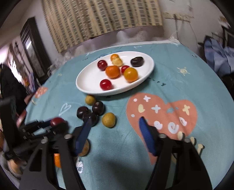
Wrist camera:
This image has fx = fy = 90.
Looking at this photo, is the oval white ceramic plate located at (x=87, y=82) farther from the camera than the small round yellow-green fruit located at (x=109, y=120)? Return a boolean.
true

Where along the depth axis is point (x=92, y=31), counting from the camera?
roughly 77.1 centimetres

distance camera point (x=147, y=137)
roughly 8.3 centimetres

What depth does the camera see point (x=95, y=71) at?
roughly 33.9 centimetres

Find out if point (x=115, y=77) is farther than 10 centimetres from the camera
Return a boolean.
true

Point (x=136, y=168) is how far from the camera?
roughly 9.6 centimetres

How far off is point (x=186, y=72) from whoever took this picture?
roughly 19.5 centimetres

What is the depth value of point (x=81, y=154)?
roughly 12.4 centimetres

